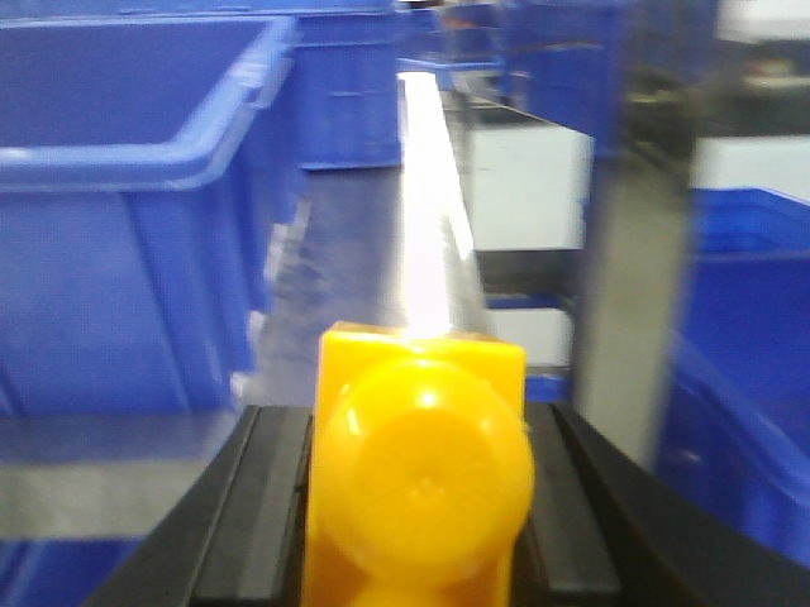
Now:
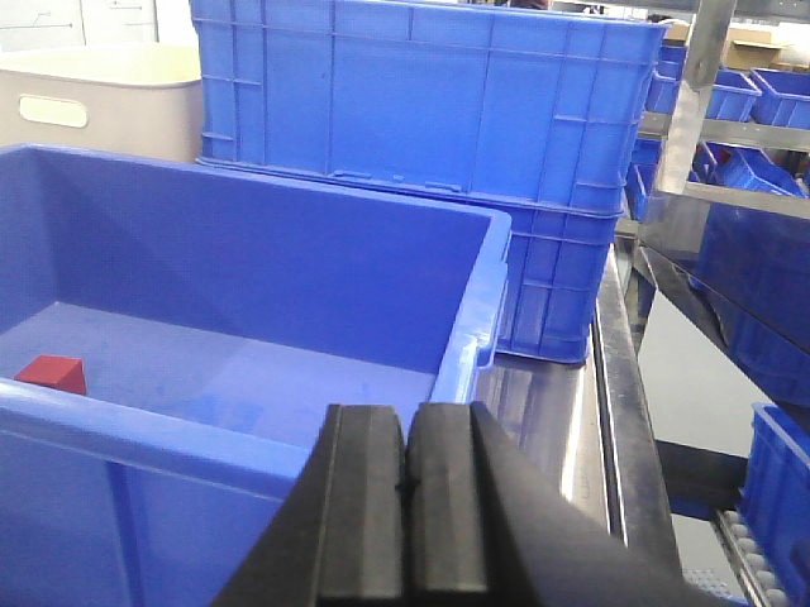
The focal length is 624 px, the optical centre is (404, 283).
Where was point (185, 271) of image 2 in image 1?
out of view
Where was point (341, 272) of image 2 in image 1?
[146, 107]
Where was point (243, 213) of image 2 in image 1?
[29, 63]
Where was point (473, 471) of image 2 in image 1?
on the gripper
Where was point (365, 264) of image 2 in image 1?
[168, 95]
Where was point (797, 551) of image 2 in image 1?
hidden
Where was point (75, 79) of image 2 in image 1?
out of view
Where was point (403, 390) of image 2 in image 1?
hidden
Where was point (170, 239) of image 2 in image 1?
out of view
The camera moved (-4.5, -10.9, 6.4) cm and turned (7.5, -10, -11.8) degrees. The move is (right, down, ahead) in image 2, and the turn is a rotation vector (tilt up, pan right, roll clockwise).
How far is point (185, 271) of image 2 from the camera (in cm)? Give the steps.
In image 1: out of view, so can't triangulate
Estimated depth ≈ 61.0 cm
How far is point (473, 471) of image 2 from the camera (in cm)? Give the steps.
In image 1: it moves with the camera, so can't triangulate
Estimated depth ≈ 9.5 cm
